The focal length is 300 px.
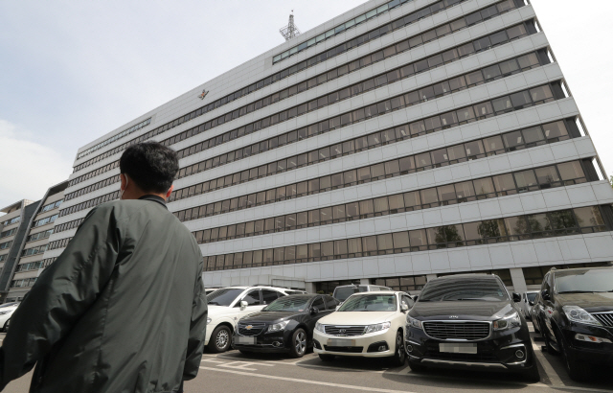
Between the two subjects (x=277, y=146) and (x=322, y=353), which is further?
(x=277, y=146)

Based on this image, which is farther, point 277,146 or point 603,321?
point 277,146

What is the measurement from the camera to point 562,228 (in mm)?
17797

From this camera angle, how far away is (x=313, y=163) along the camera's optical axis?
89.1ft

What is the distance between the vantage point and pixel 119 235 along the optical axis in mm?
1349

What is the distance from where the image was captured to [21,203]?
6269 centimetres

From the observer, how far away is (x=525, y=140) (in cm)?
1983

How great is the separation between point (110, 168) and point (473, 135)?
46.6 metres

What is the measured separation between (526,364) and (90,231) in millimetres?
5933

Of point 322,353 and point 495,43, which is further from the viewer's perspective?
point 495,43

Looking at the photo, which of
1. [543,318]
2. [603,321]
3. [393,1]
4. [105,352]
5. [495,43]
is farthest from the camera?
[393,1]

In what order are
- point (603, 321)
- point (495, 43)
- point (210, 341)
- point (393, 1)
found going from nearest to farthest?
1. point (603, 321)
2. point (210, 341)
3. point (495, 43)
4. point (393, 1)

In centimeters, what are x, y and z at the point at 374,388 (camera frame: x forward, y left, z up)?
(466, -106, -303)

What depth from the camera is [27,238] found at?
56156mm

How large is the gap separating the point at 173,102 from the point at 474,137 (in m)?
37.5

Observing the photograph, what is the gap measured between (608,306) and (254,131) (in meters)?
30.9

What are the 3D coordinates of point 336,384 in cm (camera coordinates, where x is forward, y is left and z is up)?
(490, -50, -312)

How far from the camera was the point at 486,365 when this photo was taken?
463cm

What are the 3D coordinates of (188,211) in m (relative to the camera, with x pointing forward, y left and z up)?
(33.66, 13.45, -1.69)

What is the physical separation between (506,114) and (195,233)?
97.0 ft

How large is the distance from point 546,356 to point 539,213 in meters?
15.2

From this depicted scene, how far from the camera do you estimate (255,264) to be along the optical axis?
2695 centimetres

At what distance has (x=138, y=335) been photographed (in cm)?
133
